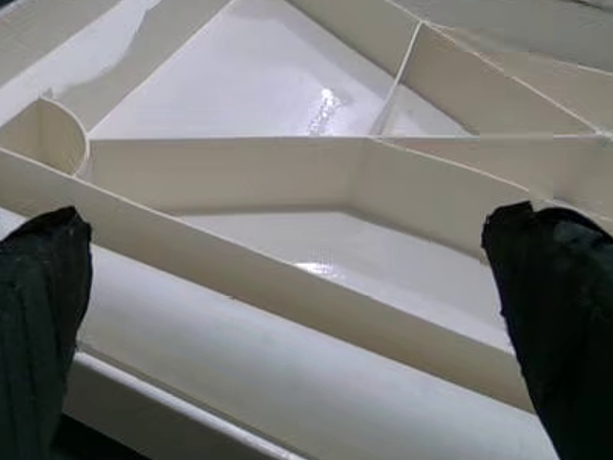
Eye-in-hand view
(1) Give me the range from the camera to the point at <330, 376>. I need it in cm. Leave out the unit.
Solution: 15.1
(2) 24 cm: is the point at <262, 402> farther than that from the camera? Answer yes or no.
Solution: no
(3) closest to cam between the point at <25, 448> and the point at <282, 322>?
Solution: point at <25, 448>
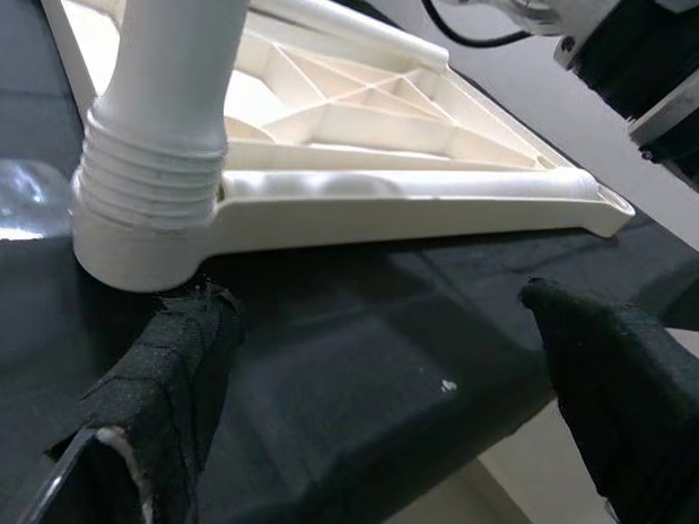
(4) Give me the range from the camera to the point at <136, 189>. I need it in cm. Leave out the unit.
Solution: 16.3
(5) 10 cm: is the point at <367, 368> farther than that from the camera? Answer yes or no.
Solution: yes
(6) closest to cam between the point at <653, 400> and the point at <34, 71>?
Solution: point at <653, 400>
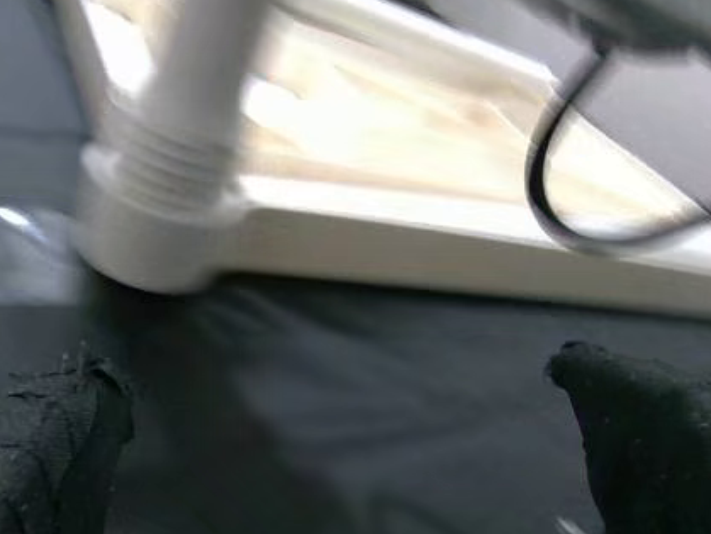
(7) Give me the range from the camera to the point at <465, 483>. I need it in cm. Leave out the unit.
Solution: 24.3
(8) 43 cm: is the point at <185, 9> farther than that from the camera? Answer yes or no.
Solution: no
(9) closest to cam between the point at <674, 433> and the point at <248, 78>?
Solution: point at <674, 433>
